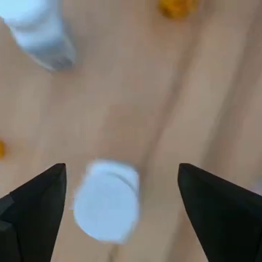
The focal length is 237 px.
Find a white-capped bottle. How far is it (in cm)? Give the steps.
Pixel: (106, 201)
Opposite edges: (100, 240), (114, 161)
Apparent span = sqrt((114 - 100)^2 + (240 - 161)^2) = 80 px
Real span: about 5.2 cm
Depth = focal length * real span / apparent span = 237 * 5.2 / 80 = 15.4 cm
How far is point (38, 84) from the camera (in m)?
0.24
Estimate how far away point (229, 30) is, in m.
0.22
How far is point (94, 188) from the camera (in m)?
0.14
